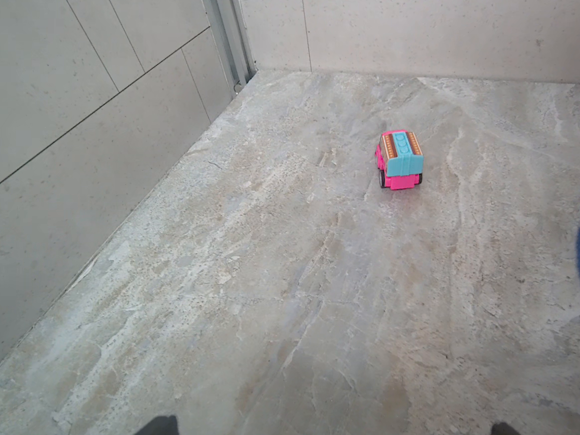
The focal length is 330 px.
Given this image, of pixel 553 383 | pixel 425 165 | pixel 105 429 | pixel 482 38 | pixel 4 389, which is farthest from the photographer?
pixel 482 38

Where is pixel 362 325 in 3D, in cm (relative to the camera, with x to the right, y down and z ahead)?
(4.1, 5.7, 18.1)

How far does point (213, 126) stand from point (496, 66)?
30.5cm

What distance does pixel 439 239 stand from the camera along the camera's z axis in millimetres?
206

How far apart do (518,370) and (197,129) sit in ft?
1.29

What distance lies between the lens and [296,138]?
314 millimetres

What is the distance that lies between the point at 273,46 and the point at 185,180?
0.735 feet

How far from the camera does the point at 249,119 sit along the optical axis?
13.86 inches

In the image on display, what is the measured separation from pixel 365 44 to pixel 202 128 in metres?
0.22

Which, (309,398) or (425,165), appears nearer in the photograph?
(309,398)

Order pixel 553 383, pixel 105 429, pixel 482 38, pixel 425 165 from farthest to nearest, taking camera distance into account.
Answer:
1. pixel 482 38
2. pixel 425 165
3. pixel 105 429
4. pixel 553 383

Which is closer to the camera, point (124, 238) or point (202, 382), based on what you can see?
point (202, 382)

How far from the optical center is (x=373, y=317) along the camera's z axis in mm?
182

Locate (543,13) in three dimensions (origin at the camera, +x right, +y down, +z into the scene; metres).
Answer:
(0.241, -0.183, 0.289)

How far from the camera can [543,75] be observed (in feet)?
1.04

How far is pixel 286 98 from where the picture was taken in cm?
36.4

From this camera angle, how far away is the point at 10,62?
26.2 cm

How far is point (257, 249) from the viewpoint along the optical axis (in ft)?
0.78

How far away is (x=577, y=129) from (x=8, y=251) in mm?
445

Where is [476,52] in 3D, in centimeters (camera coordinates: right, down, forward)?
(20.0, -16.5, 33.5)

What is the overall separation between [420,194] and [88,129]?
0.28 m

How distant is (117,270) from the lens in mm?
250

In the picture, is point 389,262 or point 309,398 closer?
point 309,398
